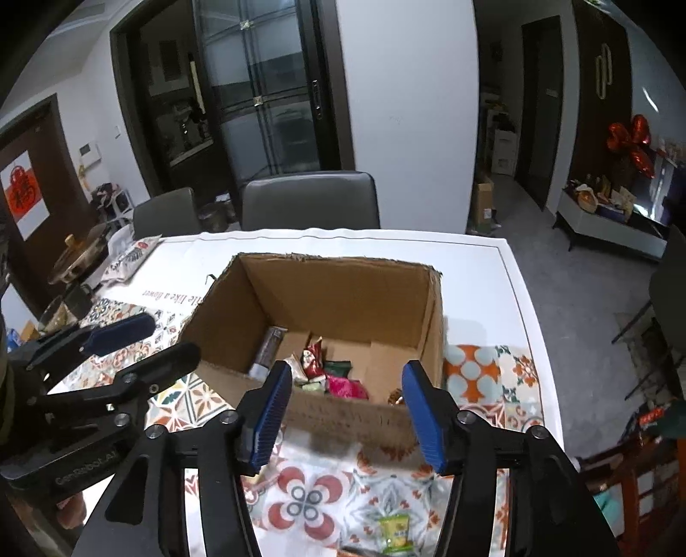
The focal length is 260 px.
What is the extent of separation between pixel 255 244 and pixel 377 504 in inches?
22.60

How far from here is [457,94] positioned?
0.826 metres

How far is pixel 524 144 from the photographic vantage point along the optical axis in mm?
2171

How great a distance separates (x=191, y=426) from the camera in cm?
29.2

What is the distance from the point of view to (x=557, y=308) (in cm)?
120.8

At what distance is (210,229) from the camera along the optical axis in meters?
2.070

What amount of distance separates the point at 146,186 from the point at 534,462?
2227mm

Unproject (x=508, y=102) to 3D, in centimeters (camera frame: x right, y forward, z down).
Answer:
(198.0, 212.6, -236.3)

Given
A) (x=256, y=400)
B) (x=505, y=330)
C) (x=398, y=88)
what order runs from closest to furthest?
1. (x=256, y=400)
2. (x=505, y=330)
3. (x=398, y=88)

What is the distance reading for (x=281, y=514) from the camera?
0.698 feet

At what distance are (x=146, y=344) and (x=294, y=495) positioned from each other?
15.84 inches

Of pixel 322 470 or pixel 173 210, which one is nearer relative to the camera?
pixel 322 470

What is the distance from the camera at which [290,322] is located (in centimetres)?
36.8

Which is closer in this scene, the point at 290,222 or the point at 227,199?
the point at 290,222

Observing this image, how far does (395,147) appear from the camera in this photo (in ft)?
3.557

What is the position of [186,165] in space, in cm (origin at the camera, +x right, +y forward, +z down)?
(-135.6, 173.4, -109.6)

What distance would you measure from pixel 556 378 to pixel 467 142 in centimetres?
119.7

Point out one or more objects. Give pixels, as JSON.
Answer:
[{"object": "green packet", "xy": [395, 531]}]
